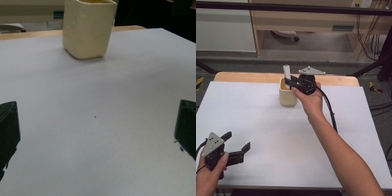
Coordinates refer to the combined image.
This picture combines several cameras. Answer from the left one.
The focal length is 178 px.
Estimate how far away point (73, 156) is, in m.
0.194
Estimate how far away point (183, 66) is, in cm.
40.6
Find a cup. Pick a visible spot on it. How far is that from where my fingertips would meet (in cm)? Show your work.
Where the fingertips would meet: at (92, 109), depth: about 11.4 cm
Cup: at (89, 27), depth: about 32.3 cm
Ahead = object depth - fingertip depth = 32.3 - 11.4 = 20.9 cm
Right of the fingertips: about 1.2 cm
Down from the fingertips: about -13.7 cm
Total distance = sqrt(ahead^2 + right^2 + down^2) = sqrt(20.9^2 + 1.2^2 + (-13.7)^2) = 25.0 cm
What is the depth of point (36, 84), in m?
0.288
